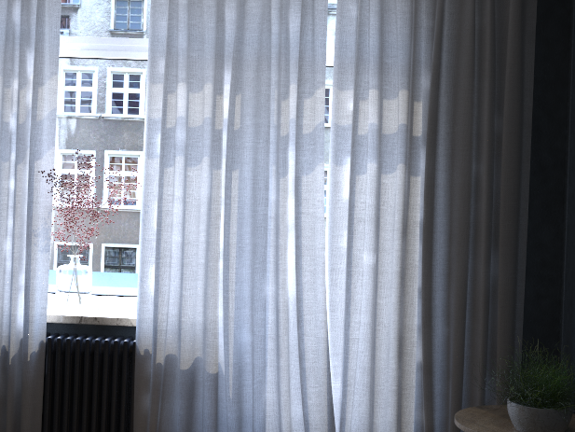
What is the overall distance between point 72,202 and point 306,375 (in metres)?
1.38

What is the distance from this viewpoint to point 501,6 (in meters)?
3.93

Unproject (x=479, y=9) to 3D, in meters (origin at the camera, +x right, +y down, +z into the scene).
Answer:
(0.91, -0.97, 3.90)

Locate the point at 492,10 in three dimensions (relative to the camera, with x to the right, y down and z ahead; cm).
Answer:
(96, -96, 386)

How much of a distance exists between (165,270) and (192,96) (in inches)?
32.5

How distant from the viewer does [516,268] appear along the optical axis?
3.90 meters

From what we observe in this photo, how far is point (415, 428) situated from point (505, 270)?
858 mm

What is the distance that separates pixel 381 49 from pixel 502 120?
26.1 inches

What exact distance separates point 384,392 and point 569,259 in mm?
1101

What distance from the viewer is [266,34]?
3861 mm

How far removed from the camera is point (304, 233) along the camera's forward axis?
386 cm

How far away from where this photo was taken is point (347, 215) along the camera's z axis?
392 cm

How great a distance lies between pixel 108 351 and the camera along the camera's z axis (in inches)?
156

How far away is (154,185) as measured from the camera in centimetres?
392

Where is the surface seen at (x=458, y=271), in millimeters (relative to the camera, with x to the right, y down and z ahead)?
(798, 260, 3877)

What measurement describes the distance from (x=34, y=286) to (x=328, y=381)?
4.78 feet

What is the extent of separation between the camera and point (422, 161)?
12.9 feet

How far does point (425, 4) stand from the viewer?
3907 mm
